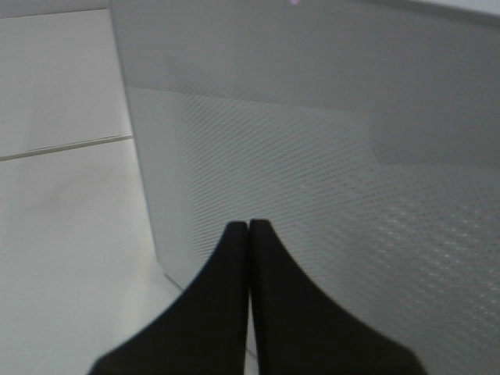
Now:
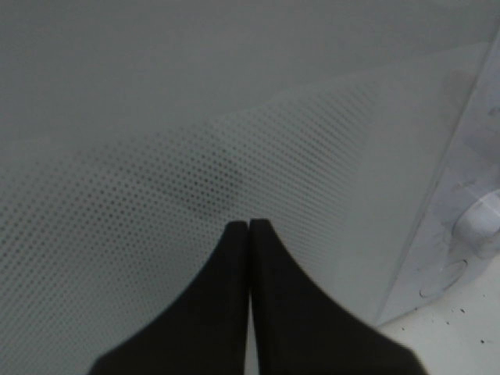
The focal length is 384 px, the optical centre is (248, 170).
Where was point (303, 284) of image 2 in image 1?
on the gripper
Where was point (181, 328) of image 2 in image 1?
on the gripper
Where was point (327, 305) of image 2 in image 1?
on the gripper
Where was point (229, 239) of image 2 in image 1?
on the gripper
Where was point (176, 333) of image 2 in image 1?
on the gripper
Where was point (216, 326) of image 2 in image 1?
on the gripper
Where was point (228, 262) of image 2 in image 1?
on the gripper
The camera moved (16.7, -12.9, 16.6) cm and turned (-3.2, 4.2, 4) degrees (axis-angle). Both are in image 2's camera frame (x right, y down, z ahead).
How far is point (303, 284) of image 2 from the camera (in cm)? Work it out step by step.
Same point in image 1: it moves with the camera, so can't triangulate
Depth by eye ≈ 8.2 cm
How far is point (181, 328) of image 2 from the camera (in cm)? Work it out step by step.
Same point in image 1: it moves with the camera, so can't triangulate
Depth by eye ≈ 6.7 cm
